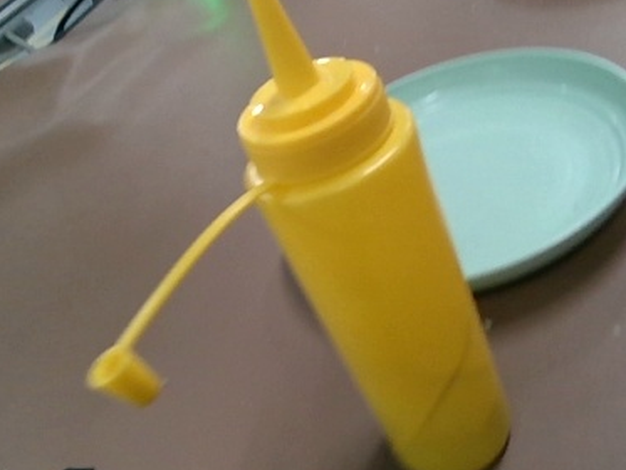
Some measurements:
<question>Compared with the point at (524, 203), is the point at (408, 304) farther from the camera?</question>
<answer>no</answer>
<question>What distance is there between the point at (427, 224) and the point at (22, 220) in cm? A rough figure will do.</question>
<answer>The vector from the point at (427, 224) to the point at (22, 220) has a length of 48cm.</answer>
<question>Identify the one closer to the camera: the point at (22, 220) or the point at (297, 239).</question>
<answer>Of the two, the point at (22, 220) and the point at (297, 239), the one nearest the camera is the point at (297, 239).</answer>
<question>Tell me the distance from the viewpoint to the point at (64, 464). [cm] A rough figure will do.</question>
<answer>The depth of the point at (64, 464) is 32cm.</answer>
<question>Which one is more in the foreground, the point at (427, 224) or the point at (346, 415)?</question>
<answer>In the comparison between the point at (427, 224) and the point at (346, 415), the closer to the camera is the point at (427, 224).</answer>
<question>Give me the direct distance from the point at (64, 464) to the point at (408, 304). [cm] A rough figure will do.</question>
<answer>A straight line from the point at (64, 464) to the point at (408, 304) would be 22cm long.</answer>
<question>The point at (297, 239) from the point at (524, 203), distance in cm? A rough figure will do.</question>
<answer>The distance from the point at (297, 239) to the point at (524, 203) is 19cm.</answer>
